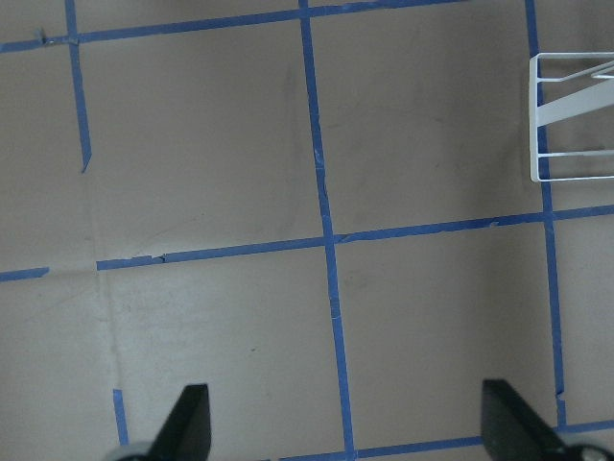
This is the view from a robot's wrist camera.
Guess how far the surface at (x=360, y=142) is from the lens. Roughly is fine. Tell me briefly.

19 inches, roughly.

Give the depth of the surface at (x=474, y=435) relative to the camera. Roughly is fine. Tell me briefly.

Somewhere near 19 inches.

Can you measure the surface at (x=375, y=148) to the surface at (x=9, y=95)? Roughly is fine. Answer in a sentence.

I'd say 15 inches.

